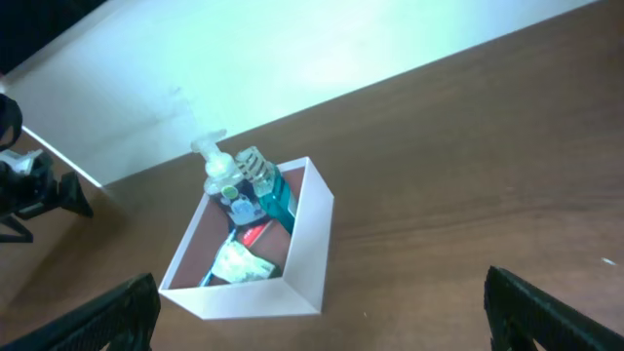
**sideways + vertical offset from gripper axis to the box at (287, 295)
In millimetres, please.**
26mm left, 197mm down

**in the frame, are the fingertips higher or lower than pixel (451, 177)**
lower

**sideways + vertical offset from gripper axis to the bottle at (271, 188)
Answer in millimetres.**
46mm left, 99mm down

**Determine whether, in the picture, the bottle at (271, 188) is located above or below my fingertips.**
above

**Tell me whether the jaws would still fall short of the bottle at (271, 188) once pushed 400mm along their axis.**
no

